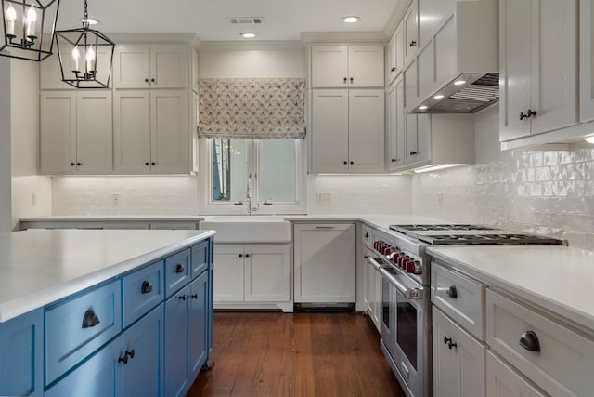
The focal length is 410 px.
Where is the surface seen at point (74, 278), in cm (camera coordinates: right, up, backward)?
(-60, -22, -111)

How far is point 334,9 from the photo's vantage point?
355 cm

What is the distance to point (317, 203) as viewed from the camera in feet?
14.4

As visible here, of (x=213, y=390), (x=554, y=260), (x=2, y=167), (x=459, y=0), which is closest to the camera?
(x=554, y=260)

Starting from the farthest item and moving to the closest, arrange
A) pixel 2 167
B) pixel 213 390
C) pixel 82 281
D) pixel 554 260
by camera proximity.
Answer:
1. pixel 2 167
2. pixel 213 390
3. pixel 554 260
4. pixel 82 281

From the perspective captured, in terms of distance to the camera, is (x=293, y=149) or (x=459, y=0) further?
(x=293, y=149)

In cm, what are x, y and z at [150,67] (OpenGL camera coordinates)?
(-147, 132, -413)

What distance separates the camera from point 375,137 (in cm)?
410

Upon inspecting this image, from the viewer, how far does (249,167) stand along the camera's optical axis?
4473 mm

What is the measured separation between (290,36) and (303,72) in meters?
0.39

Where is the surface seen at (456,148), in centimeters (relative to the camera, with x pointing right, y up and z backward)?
(109, 34, -282)

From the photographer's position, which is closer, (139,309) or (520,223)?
(139,309)

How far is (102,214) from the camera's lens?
14.6 ft

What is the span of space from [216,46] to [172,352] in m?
3.40

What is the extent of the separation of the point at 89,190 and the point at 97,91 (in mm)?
1059

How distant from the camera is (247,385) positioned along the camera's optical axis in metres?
2.43

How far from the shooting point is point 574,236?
180 centimetres

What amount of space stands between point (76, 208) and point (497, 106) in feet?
13.6

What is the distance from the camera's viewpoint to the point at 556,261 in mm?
1459

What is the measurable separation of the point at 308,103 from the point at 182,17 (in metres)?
1.40

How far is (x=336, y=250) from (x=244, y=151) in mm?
1518

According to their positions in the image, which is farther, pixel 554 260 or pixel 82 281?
pixel 554 260

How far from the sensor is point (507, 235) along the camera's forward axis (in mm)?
2092
